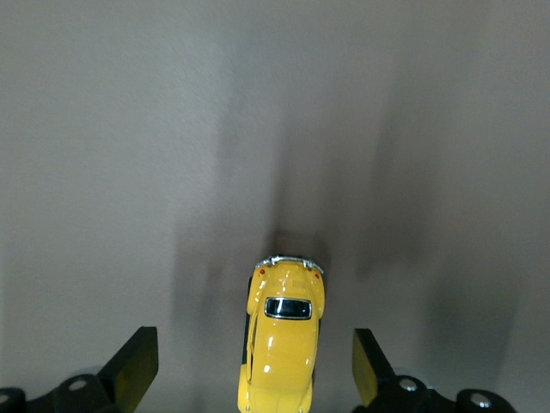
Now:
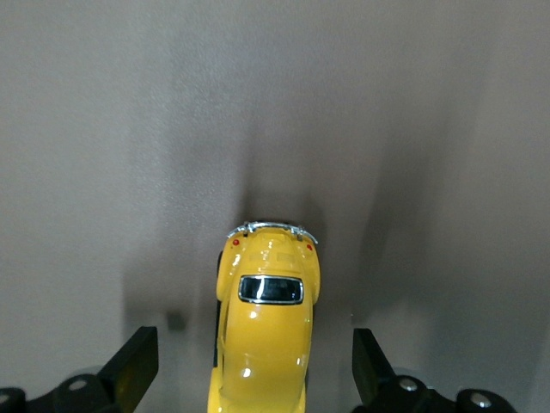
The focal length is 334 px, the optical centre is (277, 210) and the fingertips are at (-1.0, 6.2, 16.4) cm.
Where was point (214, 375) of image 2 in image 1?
[243, 370]
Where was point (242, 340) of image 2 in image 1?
[265, 345]
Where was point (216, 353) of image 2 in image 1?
[245, 352]
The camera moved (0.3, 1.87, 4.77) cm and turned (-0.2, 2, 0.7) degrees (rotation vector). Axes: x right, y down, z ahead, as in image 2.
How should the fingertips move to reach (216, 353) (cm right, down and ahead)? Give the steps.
In image 1: (245, 352)
Lens distortion: small
Corrected for the turn = (245, 352) rotated by (0.2, -2, -0.7) degrees = (235, 352)
Disparity in x = 235 - 216 = 19 px
Pixels from centre = 235 - 277 = -42 px
Depth = (focal length × move right - pixels from centre × move ahead) / disparity = (334 × 0.3 - (-42) × 4.77) / 19 = (100.2 - (-200.34)) / 19 = 300.54 / 19 = 15.8 cm
Right of the camera = (x - centre x) × depth / focal length = (216 - 277) × 15.8 / 334 = -2.9 cm
Down from the camera = (y - centre y) × depth / focal length = (353 - 210) × 15.8 / 334 = 6.8 cm
From the fingertips = (right, down, depth) - fingertips = (-2.9, 6.8, 15.8) - (-1.0, 6.2, 16.4) = (-1.9, 0.6, -0.6) cm
Between the fingers? yes
